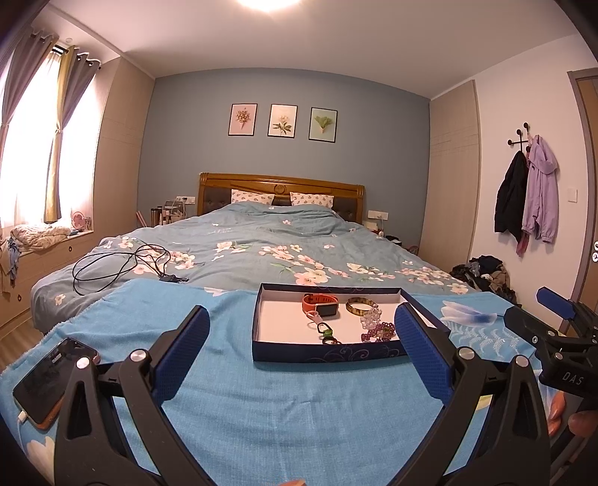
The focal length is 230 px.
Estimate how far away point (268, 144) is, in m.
2.326
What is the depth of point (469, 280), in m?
1.399
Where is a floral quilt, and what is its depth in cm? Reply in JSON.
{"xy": [247, 252], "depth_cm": 82.7}
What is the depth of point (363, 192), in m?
2.440
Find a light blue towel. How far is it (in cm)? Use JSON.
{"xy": [347, 424], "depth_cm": 16.8}
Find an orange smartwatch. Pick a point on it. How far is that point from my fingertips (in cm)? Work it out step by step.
Where the fingertips would meet: pixel (301, 301), depth ≈ 13.1 cm
Orange smartwatch: pixel (324, 304), depth ≈ 37.8 cm
Forward = object depth − fingertip depth = 37.8 − 13.1 = 24.7 cm
Right of the fingertips ≈ 3.9 cm
Down from the fingertips ≈ 7.2 cm
Total distance = √(forward² + right² + down²) = √(24.7² + 3.9² + 7.2²) = 26.0 cm
